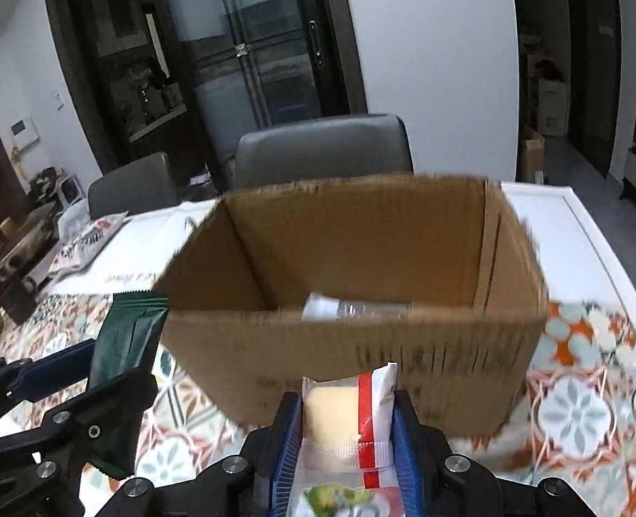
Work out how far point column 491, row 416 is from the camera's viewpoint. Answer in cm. roughly 18.6 cm
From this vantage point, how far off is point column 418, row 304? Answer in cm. roughly 32.7 cm
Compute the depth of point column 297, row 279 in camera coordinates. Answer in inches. roughly 13.5 in
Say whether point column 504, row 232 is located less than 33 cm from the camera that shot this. yes
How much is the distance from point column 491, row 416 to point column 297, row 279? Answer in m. roughly 0.225 m
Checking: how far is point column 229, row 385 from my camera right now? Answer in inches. roughly 8.7 in
